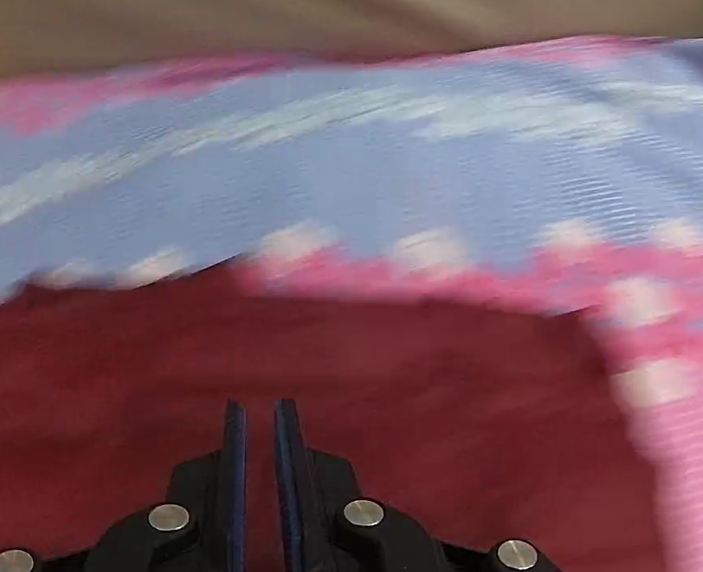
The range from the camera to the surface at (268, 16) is 43.3 cm.
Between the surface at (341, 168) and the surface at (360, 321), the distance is 13.9 cm.
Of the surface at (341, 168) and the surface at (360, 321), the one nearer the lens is the surface at (360, 321).
